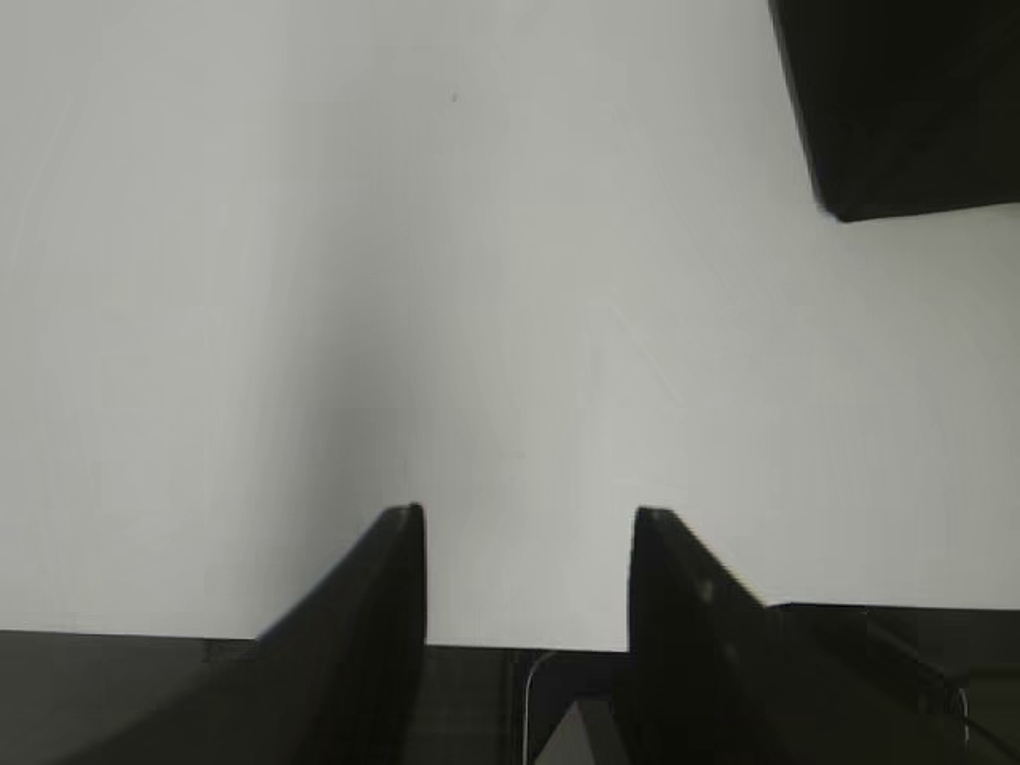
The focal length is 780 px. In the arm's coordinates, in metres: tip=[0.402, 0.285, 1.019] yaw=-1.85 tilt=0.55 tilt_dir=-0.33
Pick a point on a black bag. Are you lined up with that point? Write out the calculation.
Black bag: at (909, 112)
Going straight down, the gripper lands at: (502, 527)
Offset right in the picture ≈ 0.162 m
Offset up in the picture ≈ 0.168 m
Picture right, in the arm's axes = (cos(yaw), sin(yaw)) = (cos(-1.85), sin(-1.85)) = (-0.276, -0.961)
Picture up, in the arm's axes = (-sin(yaw), cos(yaw)) = (0.961, -0.276)
Move = offset right × picture right + offset up × picture up = 0.162 × (-0.276, -0.961) + 0.168 × (0.961, -0.276) = (0.117, -0.202) m
Target = tip + move = (0.402, 0.285) + (0.117, -0.202) = (0.519, 0.083) m
Length of the move = √(0.117² + (-0.202)²) = 0.233 m
Lined up (within 0.02 m)? 0.233 ≥ 0.02, so no
